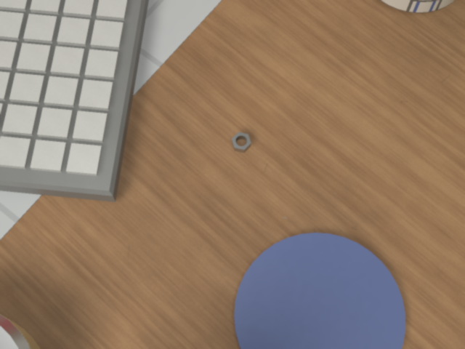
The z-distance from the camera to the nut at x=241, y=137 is 0.41 metres.
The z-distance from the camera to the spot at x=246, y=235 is 0.39 metres.
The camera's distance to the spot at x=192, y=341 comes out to 0.37 metres.
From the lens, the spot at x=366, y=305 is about 0.37 metres away.
